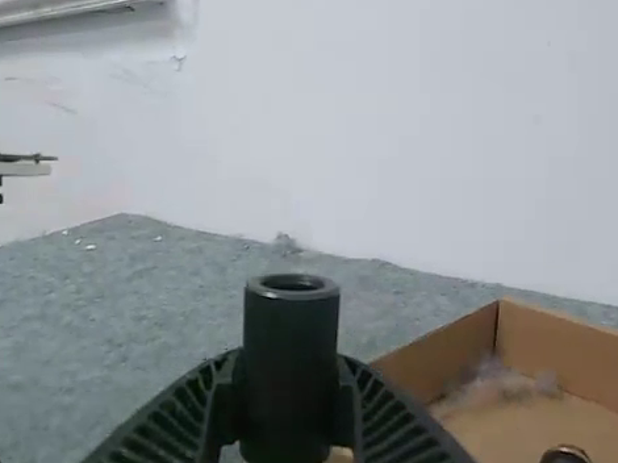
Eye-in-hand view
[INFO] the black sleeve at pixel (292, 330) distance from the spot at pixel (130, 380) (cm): 28
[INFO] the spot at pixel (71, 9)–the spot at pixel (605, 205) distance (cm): 63
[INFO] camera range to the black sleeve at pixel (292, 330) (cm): 11
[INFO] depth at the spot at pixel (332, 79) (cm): 55
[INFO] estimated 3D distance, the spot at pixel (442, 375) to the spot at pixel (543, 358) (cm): 6
